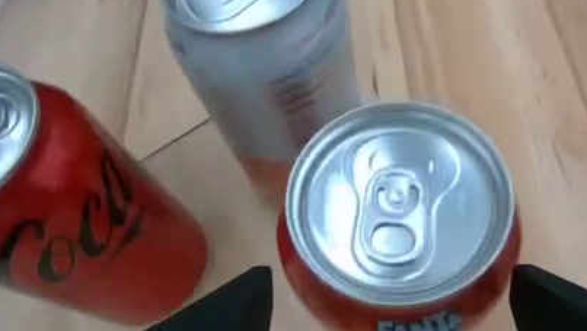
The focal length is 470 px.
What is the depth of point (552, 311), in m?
0.09
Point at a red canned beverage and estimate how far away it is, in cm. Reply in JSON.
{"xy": [31, 210], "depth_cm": 13.1}
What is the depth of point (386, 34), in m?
0.34
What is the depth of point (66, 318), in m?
0.23
